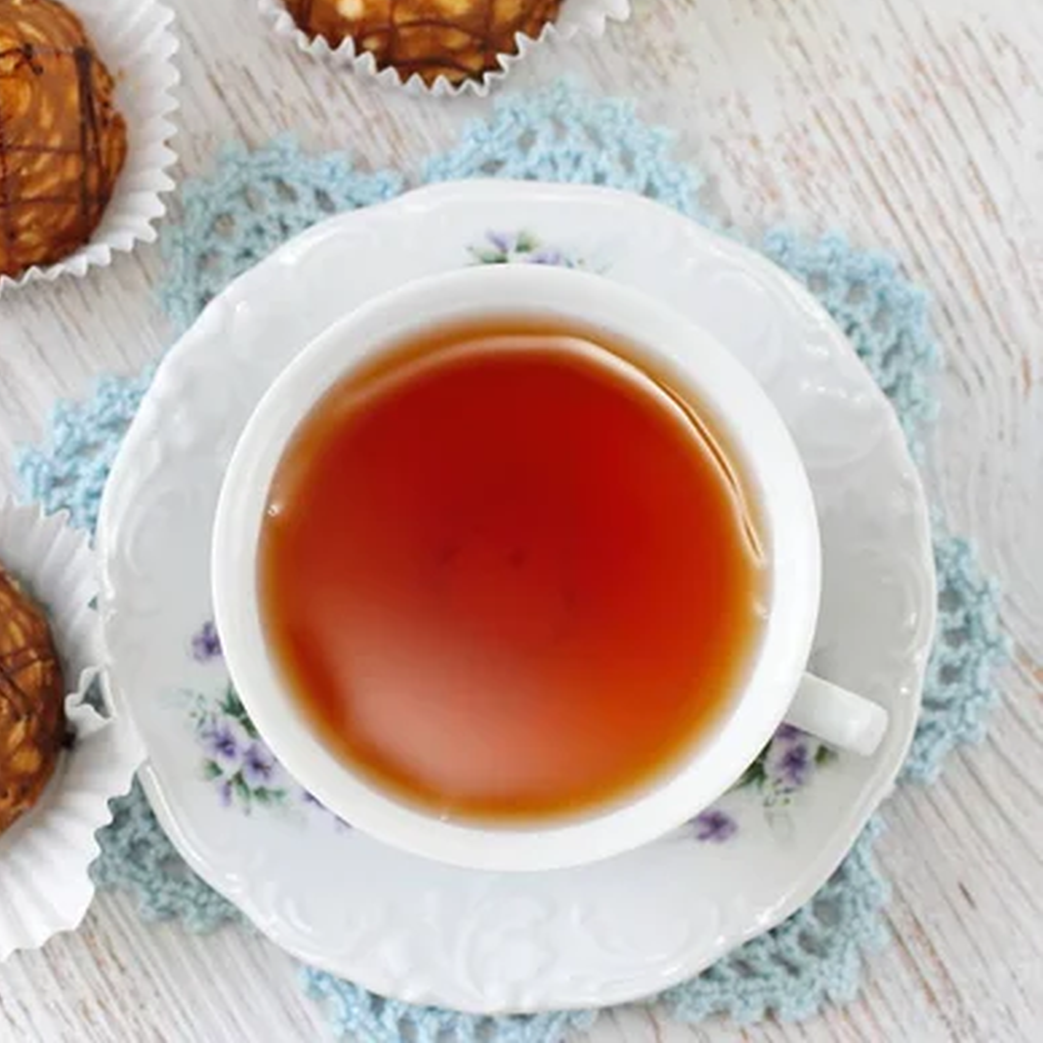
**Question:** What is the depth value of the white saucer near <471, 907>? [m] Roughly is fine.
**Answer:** 0.50 meters from the camera.

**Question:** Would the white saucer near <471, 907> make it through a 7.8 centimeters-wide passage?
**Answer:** No

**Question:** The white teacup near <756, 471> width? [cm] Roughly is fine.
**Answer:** 10 centimeters, roughly.

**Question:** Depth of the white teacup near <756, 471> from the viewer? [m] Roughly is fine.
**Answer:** 0.48 meters.

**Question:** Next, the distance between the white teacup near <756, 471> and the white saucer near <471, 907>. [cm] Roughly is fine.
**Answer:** Roughly 9 centimeters.

